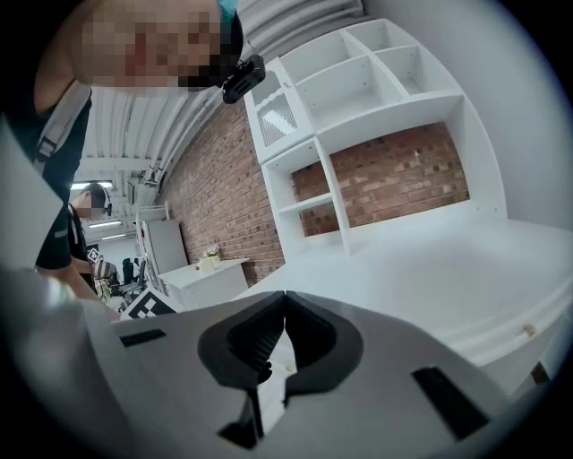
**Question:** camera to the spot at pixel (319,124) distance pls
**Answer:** Around 67.7 centimetres.

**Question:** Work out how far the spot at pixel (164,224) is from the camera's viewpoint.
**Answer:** About 167.8 centimetres from the camera.

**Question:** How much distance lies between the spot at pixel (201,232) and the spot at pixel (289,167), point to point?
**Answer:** They're about 150.5 centimetres apart.

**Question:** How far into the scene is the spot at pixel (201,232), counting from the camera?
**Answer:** Its depth is about 160.8 centimetres.

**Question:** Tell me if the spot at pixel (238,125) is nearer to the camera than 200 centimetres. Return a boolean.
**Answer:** True

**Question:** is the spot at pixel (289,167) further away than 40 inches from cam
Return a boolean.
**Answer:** False

